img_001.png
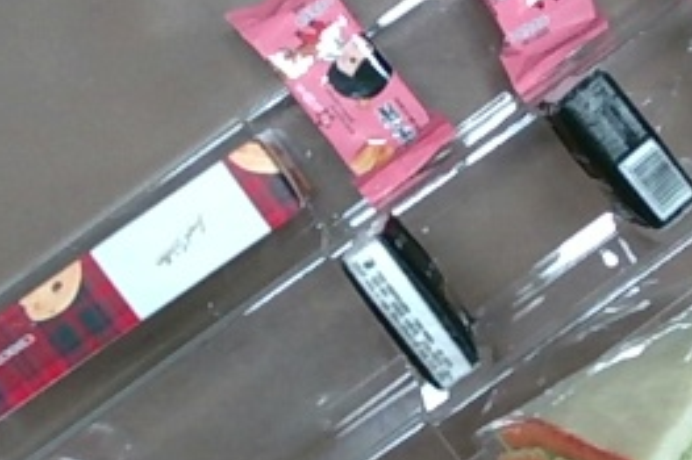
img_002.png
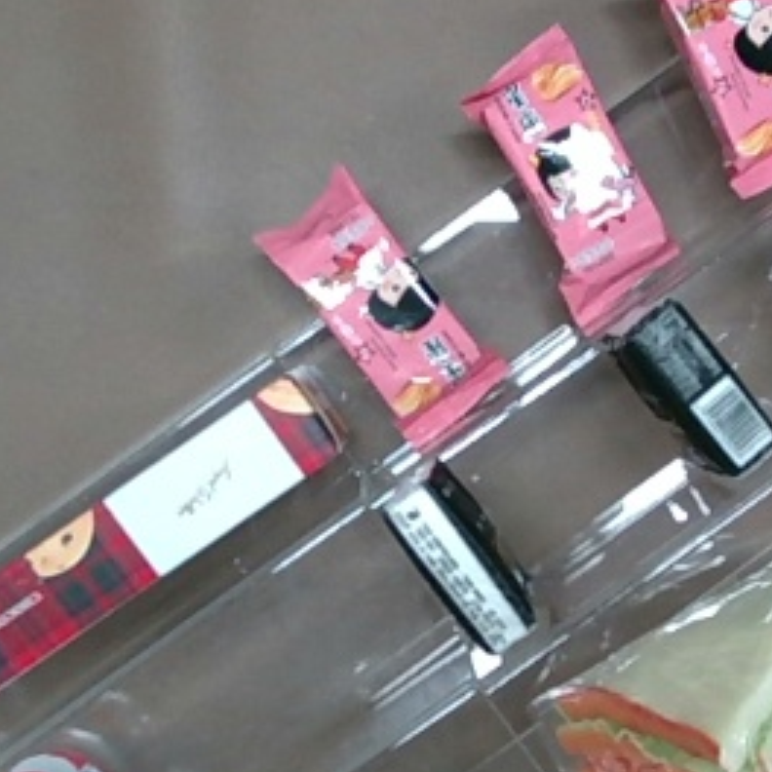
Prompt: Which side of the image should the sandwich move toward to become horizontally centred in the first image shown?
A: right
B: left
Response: B

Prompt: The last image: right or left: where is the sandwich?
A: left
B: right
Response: B

